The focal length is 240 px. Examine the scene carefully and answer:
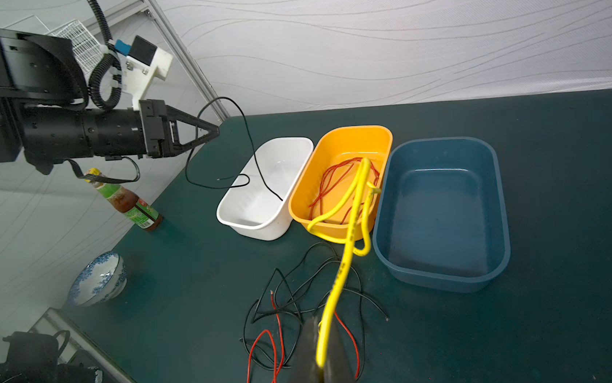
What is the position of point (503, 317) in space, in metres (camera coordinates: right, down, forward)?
(0.245, 0.146, 0.288)

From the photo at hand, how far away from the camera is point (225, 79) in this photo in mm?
880

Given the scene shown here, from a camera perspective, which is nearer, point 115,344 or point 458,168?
point 458,168

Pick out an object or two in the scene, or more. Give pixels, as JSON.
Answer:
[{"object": "yellow cable", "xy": [349, 242]}]

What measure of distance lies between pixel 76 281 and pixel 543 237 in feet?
2.918

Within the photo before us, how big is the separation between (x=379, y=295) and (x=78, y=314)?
682 millimetres

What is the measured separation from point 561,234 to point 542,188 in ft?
0.261

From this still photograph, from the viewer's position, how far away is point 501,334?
0.917 feet

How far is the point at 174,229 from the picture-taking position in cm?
66.3

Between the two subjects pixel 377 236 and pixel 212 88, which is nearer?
pixel 377 236

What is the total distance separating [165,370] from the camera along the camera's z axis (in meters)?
0.422

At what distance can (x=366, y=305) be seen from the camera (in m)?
0.361

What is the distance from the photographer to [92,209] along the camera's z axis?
69.8cm

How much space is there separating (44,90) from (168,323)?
15.48 inches

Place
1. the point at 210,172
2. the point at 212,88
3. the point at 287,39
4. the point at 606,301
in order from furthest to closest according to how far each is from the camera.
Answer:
the point at 212,88, the point at 210,172, the point at 287,39, the point at 606,301

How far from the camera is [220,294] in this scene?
47.6cm

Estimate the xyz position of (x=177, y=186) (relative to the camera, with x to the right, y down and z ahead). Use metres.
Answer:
(-0.408, -0.014, 0.805)

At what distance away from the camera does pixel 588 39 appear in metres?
0.417
